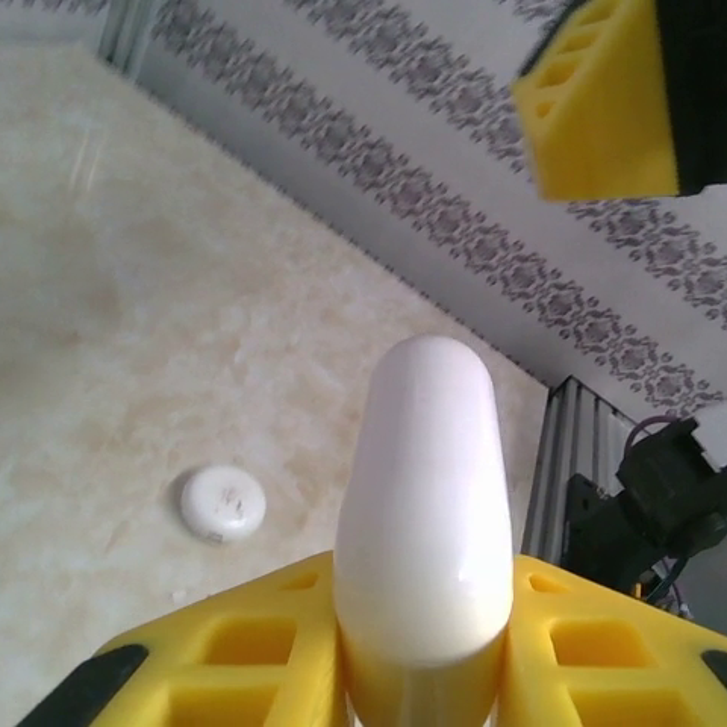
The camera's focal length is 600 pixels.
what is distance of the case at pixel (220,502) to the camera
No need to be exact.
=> 34 cm or so.
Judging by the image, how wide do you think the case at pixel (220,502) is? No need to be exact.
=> Maybe 5 cm.
